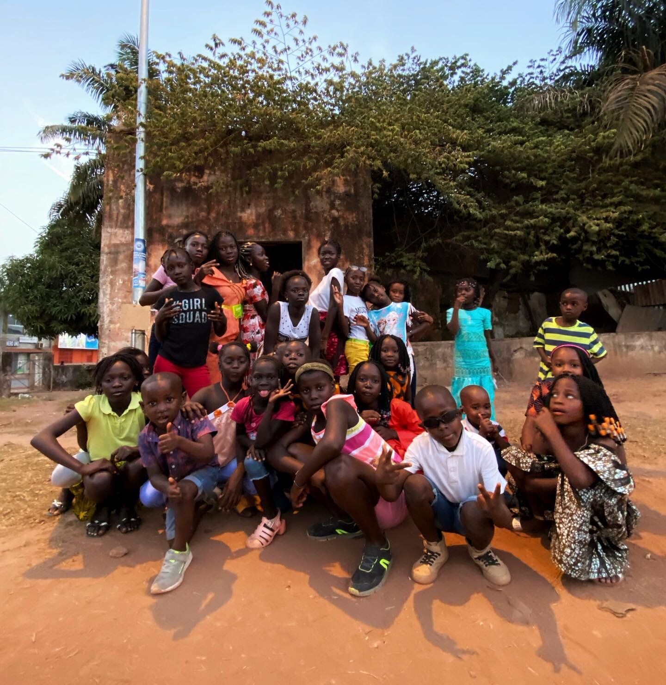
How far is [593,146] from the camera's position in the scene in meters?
8.12

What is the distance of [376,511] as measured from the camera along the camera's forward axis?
95.5 inches

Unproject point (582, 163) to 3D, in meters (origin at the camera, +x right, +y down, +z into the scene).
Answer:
(4.57, -3.28, 8.55)

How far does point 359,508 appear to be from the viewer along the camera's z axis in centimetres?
229

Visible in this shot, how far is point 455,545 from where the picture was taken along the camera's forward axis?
101 inches

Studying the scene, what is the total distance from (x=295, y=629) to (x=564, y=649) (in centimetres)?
107

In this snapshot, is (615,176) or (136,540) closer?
(136,540)

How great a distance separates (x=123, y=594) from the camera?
222 cm

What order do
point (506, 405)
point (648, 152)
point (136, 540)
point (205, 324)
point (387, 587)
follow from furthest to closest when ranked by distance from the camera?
point (648, 152), point (506, 405), point (205, 324), point (136, 540), point (387, 587)

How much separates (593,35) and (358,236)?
6703 millimetres

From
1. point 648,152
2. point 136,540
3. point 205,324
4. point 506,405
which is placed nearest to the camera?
point 136,540

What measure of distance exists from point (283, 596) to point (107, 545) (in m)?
1.16

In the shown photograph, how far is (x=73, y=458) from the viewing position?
271cm

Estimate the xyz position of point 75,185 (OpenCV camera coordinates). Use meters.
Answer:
(-7.91, -4.82, 14.34)

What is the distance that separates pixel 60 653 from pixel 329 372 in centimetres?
164

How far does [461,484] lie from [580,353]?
116 centimetres

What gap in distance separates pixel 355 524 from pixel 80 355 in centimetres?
3154

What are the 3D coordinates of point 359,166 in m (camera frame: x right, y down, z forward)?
(0.41, -2.70, 7.13)

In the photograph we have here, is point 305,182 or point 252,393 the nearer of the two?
point 252,393

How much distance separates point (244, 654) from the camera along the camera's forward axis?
5.99 feet

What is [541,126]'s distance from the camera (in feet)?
29.3

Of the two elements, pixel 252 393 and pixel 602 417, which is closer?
pixel 602 417

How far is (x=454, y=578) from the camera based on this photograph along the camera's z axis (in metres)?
2.25
